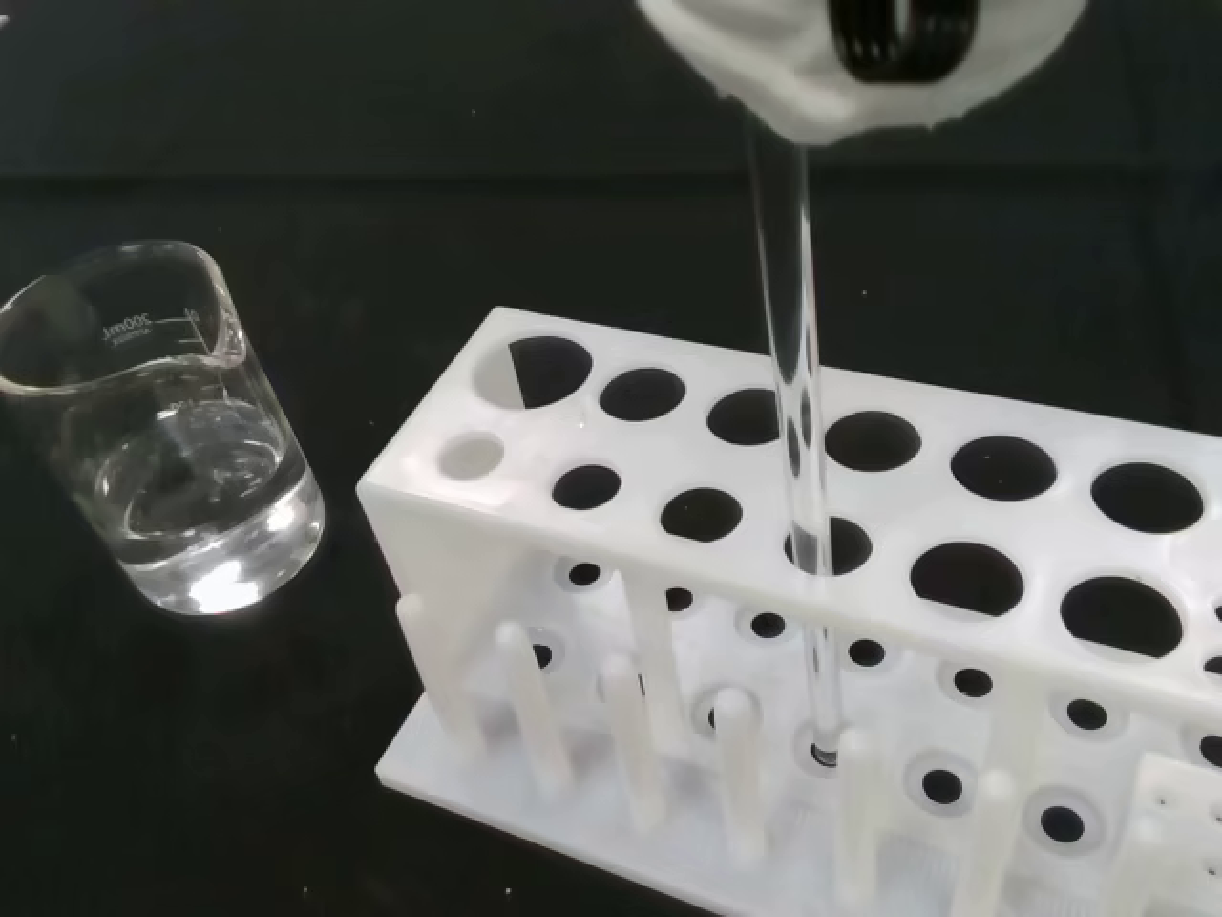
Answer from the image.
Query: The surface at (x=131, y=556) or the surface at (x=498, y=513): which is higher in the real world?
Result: It's the surface at (x=498, y=513).
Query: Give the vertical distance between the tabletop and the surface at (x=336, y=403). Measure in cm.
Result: It's 0.0 centimeters up.
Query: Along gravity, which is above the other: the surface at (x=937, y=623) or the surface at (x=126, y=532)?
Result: The surface at (x=937, y=623) is higher.
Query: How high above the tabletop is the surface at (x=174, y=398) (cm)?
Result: Its height is 8.3 centimeters.
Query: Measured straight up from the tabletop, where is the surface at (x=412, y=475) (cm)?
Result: Its height is 8.9 centimeters.
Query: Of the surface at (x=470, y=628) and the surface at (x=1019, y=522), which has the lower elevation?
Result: It's the surface at (x=470, y=628).
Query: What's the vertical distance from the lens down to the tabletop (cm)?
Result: It's 28.0 centimeters up.
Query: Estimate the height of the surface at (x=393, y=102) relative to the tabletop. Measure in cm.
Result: Its height is 0.0 centimeters.
